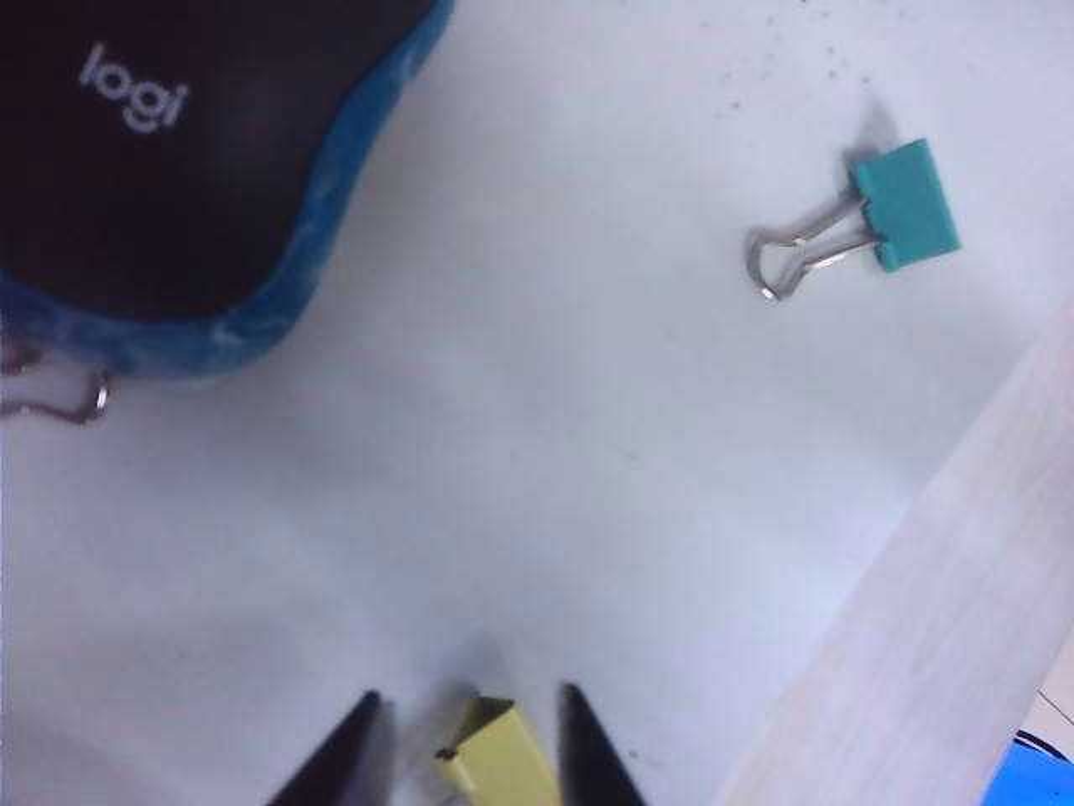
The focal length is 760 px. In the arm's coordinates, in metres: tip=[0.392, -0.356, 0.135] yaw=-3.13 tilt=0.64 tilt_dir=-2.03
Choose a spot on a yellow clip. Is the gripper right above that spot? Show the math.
Yellow clip: pixel (499, 761)
Going straight down, the gripper lands at: (416, 621)
Error right in the picture ≈ 0.015 m
Error up in the picture ≈ -0.023 m
Picture right, in the arm's axes = (cos(yaw), sin(yaw)) = (cos(-3.13), sin(-3.13)) = (-1.000, -0.012)
Picture up, in the arm's axes = (-sin(yaw), cos(yaw)) = (0.012, -1.000)
Move = error right × picture right + error up × picture up = 0.015 × (-1.000, -0.012) + (-0.023) × (0.012, -1.000) = (-0.015, 0.023) m
Goal = tip + move = (0.392, -0.356) + (-0.015, 0.023) = (0.377, -0.333) m
Length of the move = √((-0.015)² + 0.023²) = 0.027 m
Lined up (within 0.02 m)? 0.027 ≥ 0.02, so no
